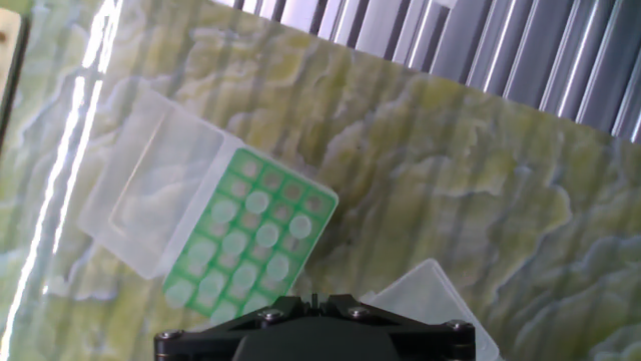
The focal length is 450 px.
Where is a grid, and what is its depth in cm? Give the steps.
Pixel: (267, 212)
Opposite edges: (210, 317), (289, 171)
Size in pixels = √((289 - 210)² + (317 - 171)²) = 166 px
Actual size ≈ 12.1 cm
Depth = focal length × actual size / size in pixels = 450 × 12.1 / 166 = 32.8 cm
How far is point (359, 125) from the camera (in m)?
0.460
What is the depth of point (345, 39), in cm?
45.8
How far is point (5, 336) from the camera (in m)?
0.474
